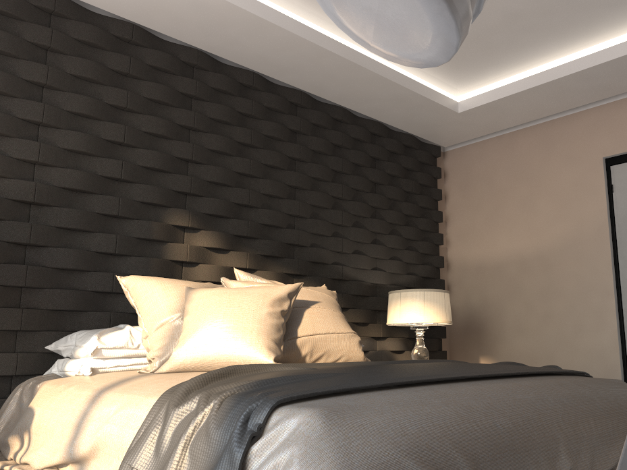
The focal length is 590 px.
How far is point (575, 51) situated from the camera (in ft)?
12.7

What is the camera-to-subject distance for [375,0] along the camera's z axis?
0.69 ft

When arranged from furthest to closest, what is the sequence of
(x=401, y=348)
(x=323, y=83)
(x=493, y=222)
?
(x=493, y=222) > (x=401, y=348) > (x=323, y=83)

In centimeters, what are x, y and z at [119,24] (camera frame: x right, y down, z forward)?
(-105, -115, 339)

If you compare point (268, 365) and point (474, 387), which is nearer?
point (474, 387)

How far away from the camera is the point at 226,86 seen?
3776 millimetres

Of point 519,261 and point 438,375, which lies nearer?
point 438,375

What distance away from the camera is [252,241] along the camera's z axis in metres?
3.79

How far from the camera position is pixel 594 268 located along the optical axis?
4125mm

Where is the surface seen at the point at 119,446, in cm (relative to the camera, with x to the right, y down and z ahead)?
(-58, 64, 187)

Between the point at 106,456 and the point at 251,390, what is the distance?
26.4 inches

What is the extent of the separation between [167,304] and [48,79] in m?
1.33

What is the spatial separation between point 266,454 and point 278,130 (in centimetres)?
291

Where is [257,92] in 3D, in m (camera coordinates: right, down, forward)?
(-0.36, -0.94, 3.98)

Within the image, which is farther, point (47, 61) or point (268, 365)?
point (47, 61)

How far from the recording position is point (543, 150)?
4.58 m

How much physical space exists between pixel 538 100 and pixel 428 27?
4.41 meters

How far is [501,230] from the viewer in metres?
4.78

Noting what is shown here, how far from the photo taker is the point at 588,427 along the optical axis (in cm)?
182

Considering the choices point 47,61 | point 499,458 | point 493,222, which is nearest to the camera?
point 499,458

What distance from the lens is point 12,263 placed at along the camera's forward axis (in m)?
2.90

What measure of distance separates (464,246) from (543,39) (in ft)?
6.31

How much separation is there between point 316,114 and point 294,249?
101cm
